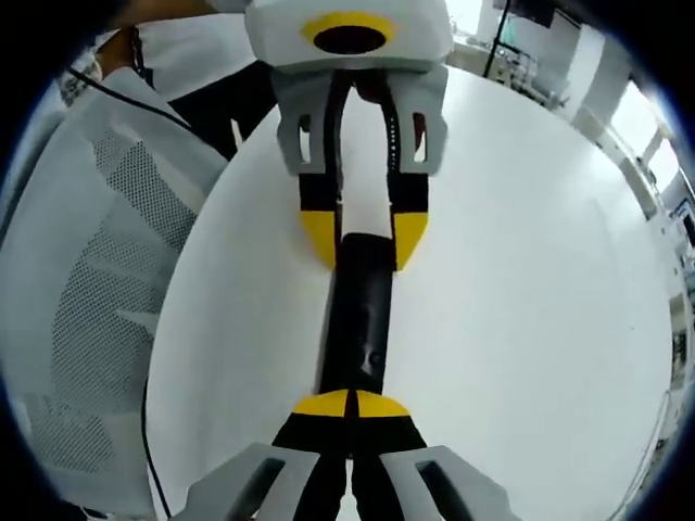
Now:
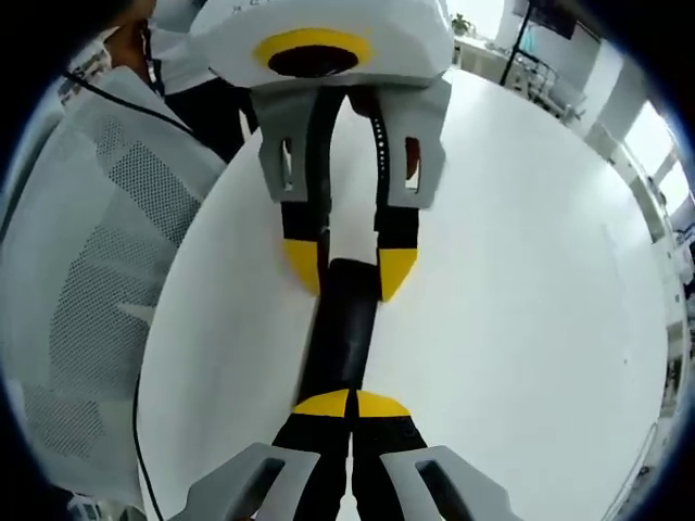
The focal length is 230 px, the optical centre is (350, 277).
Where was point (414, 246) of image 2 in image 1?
[425, 210]
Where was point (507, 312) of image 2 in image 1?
[515, 279]
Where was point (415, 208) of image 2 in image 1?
[424, 174]
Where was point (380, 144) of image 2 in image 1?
[391, 120]
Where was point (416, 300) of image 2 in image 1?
[429, 270]
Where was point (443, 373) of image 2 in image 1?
[463, 340]
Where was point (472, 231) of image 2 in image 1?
[474, 207]
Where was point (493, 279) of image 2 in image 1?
[498, 249]
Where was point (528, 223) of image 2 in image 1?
[524, 199]
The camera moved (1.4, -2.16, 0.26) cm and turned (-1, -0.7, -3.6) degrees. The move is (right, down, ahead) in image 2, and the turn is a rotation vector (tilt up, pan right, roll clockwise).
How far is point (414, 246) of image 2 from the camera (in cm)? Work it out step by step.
Match in image 1: (425, 210)
Lens distortion: small
Corrected for the turn = (425, 210) rotated by (1, 0.7, 3.6) degrees = (433, 210)
Shift in y = 210 − 246 = -36 px
Pixels from centre = 210 − 277 = -67 px
Depth = (focal length × move down − pixels from centre × move ahead) ÷ shift = (230 × (-2.16) − (-67) × 0.26) ÷ (-36) = (-496.8 − (-17.42)) ÷ (-36) = -479.38 ÷ (-36) = 13.3 cm
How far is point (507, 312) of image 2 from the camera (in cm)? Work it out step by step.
Match in image 1: (515, 279)
Lens distortion: too large to triangulate
Depth ≈ 16.0 cm
